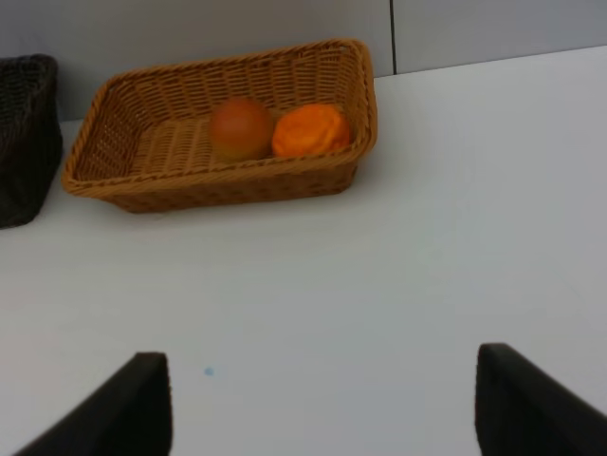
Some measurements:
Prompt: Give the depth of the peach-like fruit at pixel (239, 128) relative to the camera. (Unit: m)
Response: The peach-like fruit at pixel (239, 128) sits about 0.552 m away.

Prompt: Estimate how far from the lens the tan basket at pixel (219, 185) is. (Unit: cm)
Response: 51.3 cm.

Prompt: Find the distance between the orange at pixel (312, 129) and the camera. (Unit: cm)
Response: Its depth is about 51.5 cm.

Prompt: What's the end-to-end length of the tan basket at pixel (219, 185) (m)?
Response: I'd say 0.287 m.

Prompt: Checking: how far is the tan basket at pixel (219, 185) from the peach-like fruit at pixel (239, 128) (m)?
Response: Straight line: 0.072 m.

